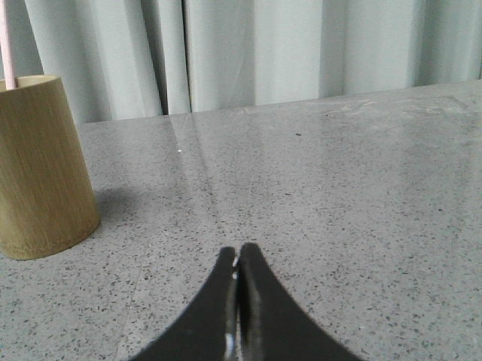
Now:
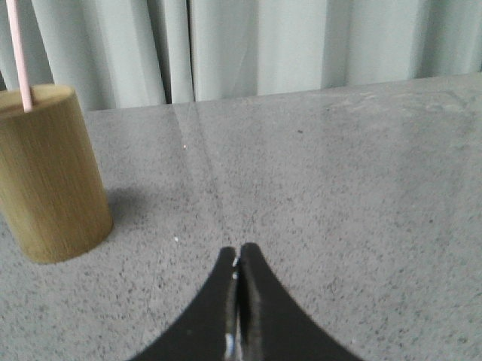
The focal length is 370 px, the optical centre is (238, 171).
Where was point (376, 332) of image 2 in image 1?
[387, 318]
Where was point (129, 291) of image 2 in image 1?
[113, 284]
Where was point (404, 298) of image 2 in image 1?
[416, 283]
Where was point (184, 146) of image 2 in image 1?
[179, 150]
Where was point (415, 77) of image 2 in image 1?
[413, 85]
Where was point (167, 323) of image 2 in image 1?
[152, 314]
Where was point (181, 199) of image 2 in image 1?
[174, 197]
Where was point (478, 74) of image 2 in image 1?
[477, 81]
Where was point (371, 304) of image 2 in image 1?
[380, 290]
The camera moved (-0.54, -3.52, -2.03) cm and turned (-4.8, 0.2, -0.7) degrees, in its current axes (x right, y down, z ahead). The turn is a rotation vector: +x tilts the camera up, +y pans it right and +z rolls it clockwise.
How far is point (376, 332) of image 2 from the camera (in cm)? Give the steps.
Same point in image 1: (387, 318)
Lens distortion: small
Without the rotation = (387, 318) rotated by (4.8, -0.2, 0.7) degrees = (380, 285)
Shift in y = 285 - 332 = -47 px
Pixels from centre = 285 - 171 = 114 px
Depth = (focal length · move down - pixels from centre · move ahead) / shift = (370 · (-3.52) - 114 · (-2.03)) / (-47) = (-1302.4 - (-231.42)) / (-47) = -1070.98 / (-47) = 22.8 cm
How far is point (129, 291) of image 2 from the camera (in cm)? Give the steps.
Same point in image 1: (113, 284)
Lens distortion: small
Without the rotation = (113, 284) rotated by (4.8, -0.2, 0.7) degrees = (113, 249)
Shift in y = 249 - 291 = -42 px
Pixels from centre = 249 - 171 = 78 px
Depth = (focal length · move down - pixels from centre · move ahead) / shift = (370 · (-3.52) - 78 · (-2.03)) / (-42) = (-1302.4 - (-158.34)) / (-42) = -1144.06 / (-42) = 27.2 cm
